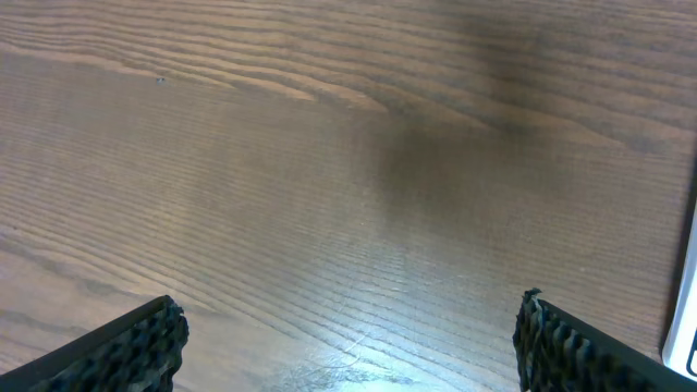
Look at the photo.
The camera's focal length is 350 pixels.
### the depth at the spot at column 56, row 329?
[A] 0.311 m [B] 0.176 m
A

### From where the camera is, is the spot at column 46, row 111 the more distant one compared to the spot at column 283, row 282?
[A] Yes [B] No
A

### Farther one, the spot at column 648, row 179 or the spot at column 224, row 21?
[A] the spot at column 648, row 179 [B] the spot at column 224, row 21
B

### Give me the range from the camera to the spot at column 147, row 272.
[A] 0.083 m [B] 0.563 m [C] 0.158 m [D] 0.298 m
D

